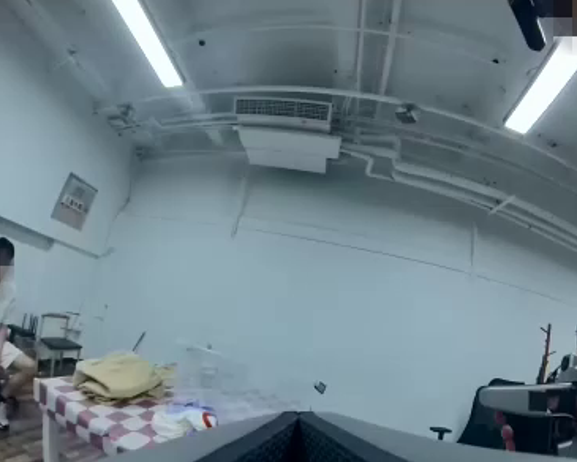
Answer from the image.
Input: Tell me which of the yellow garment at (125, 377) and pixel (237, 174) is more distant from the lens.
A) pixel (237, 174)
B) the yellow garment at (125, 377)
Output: A
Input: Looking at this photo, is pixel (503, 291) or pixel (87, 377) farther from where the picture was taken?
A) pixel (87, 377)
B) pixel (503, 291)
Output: B
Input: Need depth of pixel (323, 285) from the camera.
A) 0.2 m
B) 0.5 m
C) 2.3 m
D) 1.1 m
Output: C
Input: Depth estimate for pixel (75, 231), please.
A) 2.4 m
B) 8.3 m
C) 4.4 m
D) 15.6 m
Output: A
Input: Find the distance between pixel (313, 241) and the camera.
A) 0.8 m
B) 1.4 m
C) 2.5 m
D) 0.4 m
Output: C
